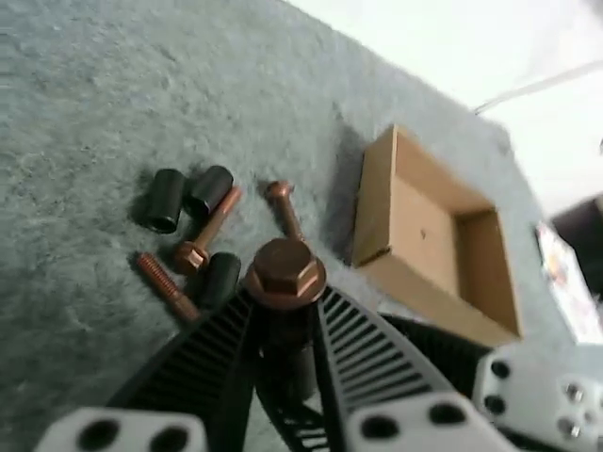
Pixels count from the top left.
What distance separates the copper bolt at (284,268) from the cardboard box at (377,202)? 21.8 centimeters
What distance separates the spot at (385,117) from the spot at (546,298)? 29.3 centimeters
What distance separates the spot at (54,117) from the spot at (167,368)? 17.8 centimeters
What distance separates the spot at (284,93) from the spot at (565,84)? 52.7 centimeters
